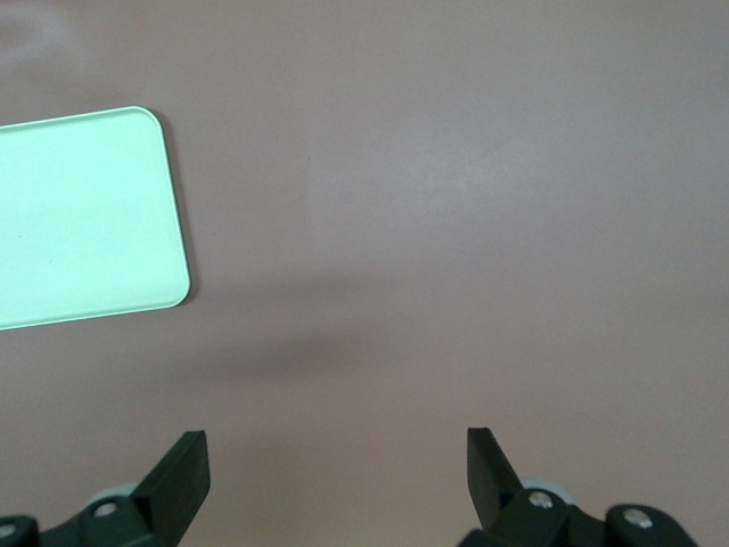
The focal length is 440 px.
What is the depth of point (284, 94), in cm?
56.7
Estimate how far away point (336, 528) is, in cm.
64.1
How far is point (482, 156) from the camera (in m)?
0.568
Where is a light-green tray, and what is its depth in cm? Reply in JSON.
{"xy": [92, 247], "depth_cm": 59.5}
